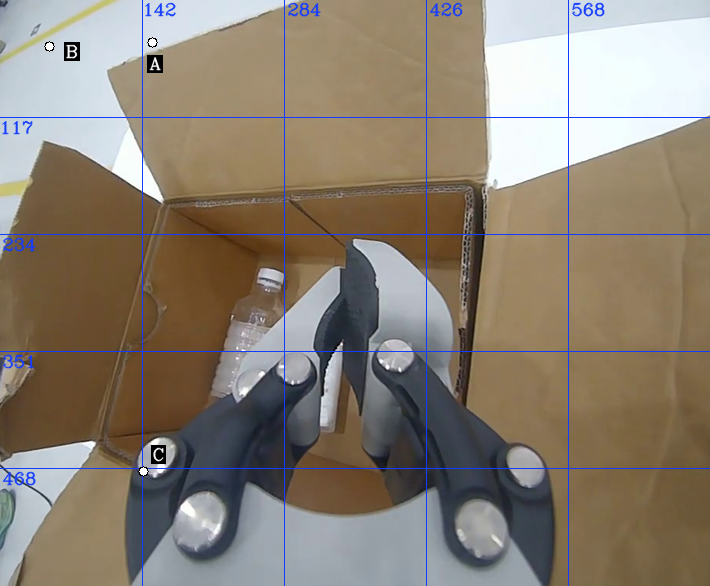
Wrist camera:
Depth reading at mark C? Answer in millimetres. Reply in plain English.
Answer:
Mark C is at a depth of 69 millimeters.
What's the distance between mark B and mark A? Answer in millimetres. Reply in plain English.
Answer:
Taking depth into account, mark B and mark A are 1381 millimeters apart.
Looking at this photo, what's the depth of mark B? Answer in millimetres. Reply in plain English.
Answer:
Relative to the camera, mark B sits at a depth of 2488 millimeters.
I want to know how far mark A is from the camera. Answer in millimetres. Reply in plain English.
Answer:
The camera sees mark A at a depth of 1900 millimeters.
